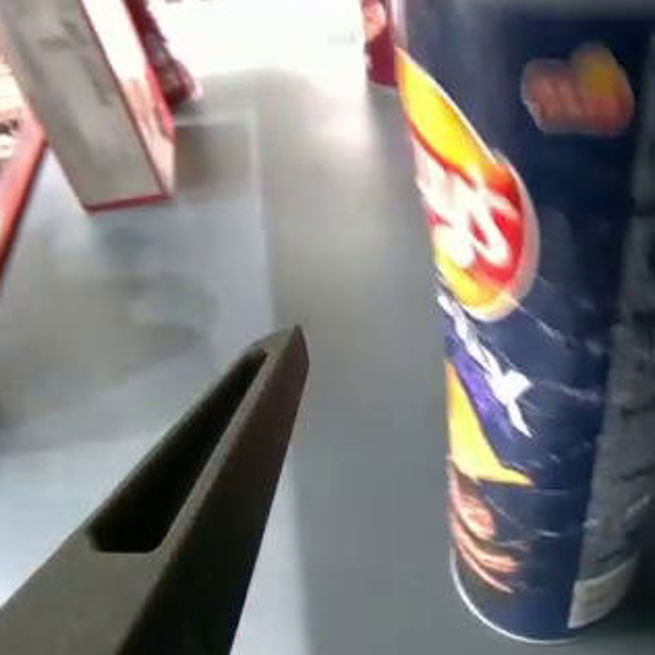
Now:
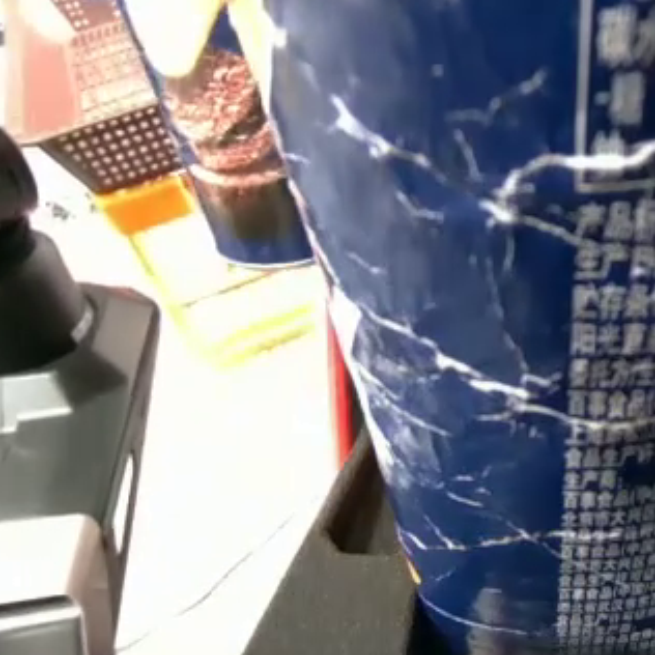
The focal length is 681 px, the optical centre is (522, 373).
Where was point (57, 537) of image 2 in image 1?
out of view
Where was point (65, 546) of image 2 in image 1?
out of view
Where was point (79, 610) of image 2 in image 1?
out of view
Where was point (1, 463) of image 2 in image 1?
out of view
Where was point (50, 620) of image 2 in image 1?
out of view
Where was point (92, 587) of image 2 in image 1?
out of view
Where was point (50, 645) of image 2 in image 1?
out of view
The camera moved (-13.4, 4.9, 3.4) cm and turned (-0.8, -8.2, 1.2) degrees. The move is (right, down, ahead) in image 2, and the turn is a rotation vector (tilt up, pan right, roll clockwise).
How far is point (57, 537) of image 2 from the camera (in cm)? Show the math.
Match in image 1: out of view, so can't triangulate
Estimated depth ~ 36.8 cm
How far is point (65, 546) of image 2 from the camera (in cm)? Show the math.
Match in image 1: out of view, so can't triangulate
Estimated depth ~ 36.5 cm
